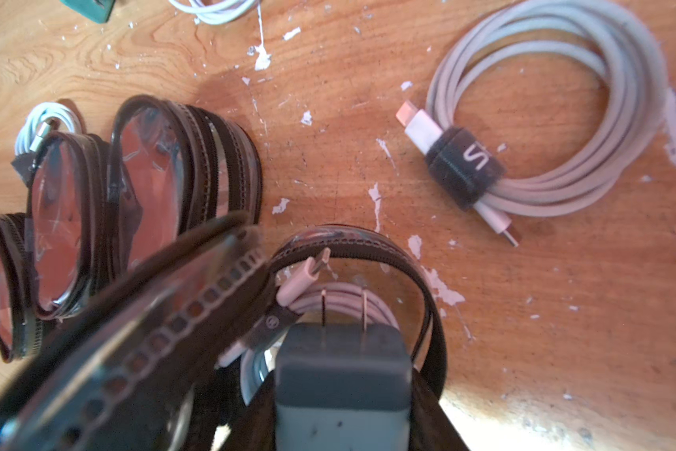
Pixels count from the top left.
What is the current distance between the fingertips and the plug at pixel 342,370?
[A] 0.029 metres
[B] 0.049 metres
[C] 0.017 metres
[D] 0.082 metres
[A] 0.029 metres
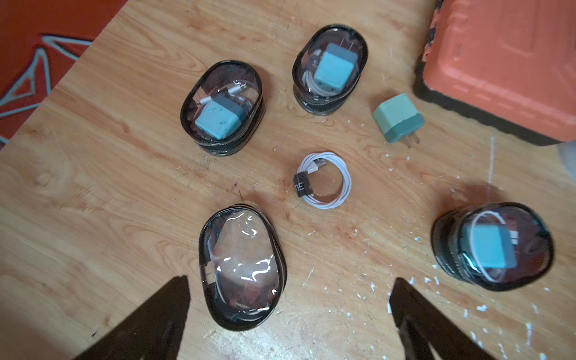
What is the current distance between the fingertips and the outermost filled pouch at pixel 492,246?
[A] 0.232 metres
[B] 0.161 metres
[A] 0.232 metres
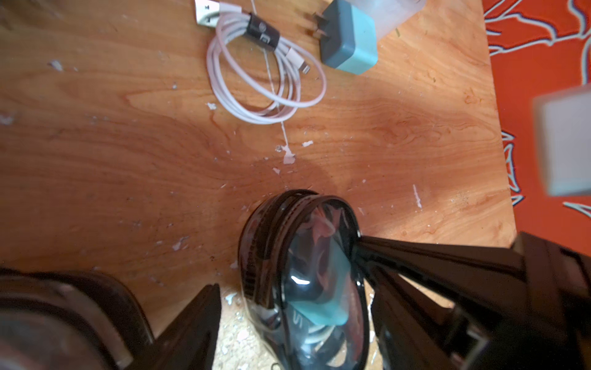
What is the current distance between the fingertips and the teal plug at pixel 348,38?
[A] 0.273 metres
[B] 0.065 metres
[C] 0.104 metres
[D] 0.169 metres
[D] 0.169 metres
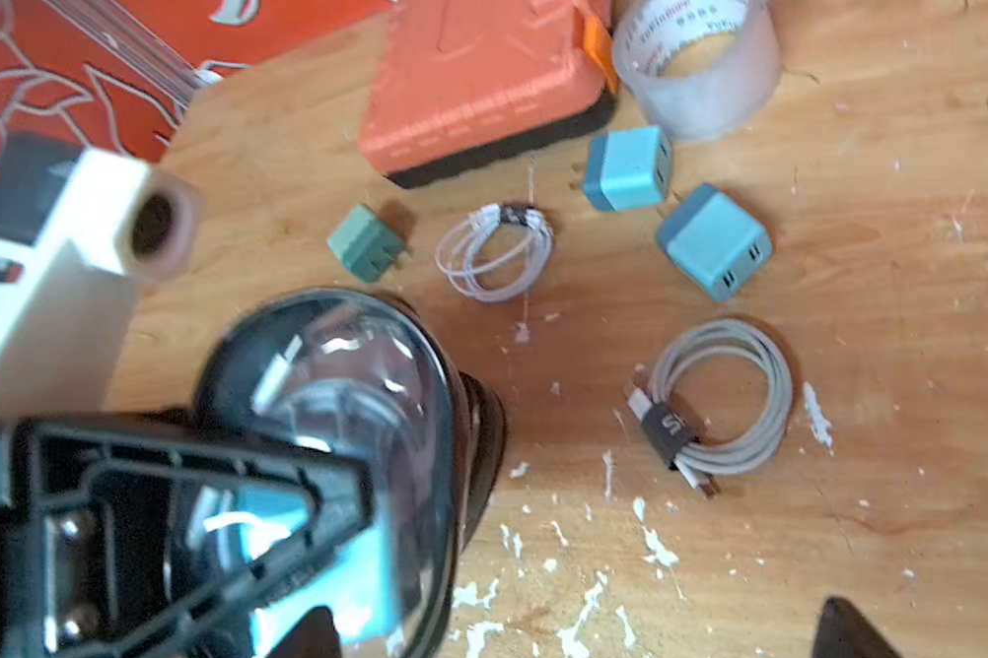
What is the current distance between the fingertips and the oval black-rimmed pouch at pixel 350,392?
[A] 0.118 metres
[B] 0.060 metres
[A] 0.118 metres
